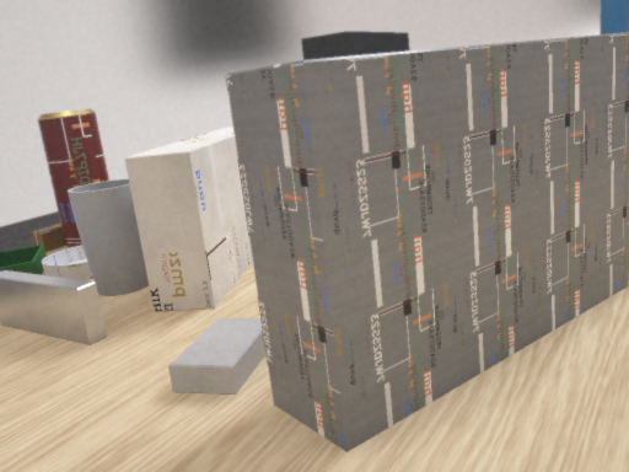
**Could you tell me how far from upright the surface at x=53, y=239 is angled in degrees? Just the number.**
0

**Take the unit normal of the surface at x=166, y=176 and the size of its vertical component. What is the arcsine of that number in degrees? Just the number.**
0

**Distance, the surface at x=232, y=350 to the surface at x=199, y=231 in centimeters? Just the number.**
10.9

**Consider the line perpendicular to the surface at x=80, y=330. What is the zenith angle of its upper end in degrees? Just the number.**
89

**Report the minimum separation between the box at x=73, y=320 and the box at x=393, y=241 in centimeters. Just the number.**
14.4

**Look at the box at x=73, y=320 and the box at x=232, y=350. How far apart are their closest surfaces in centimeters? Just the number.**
7.7

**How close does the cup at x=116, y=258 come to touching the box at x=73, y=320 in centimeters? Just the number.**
4.9

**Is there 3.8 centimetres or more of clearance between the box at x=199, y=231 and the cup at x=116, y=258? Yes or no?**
No.

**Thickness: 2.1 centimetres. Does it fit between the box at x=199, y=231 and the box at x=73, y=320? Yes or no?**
Yes.

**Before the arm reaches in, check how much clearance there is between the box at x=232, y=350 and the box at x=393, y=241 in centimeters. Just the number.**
2.1

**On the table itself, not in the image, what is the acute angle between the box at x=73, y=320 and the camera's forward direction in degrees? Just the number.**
56

